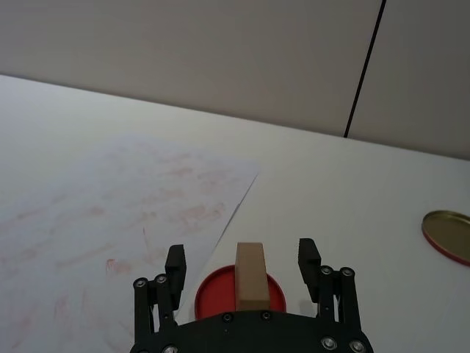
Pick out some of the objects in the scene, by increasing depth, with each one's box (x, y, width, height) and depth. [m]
1. red round lid: [195, 265, 91, 54], 0.212 m
2. white paper sheet: [0, 136, 257, 217], 0.245 m
3. gold metal lid: [422, 210, 48, 55], 0.272 m

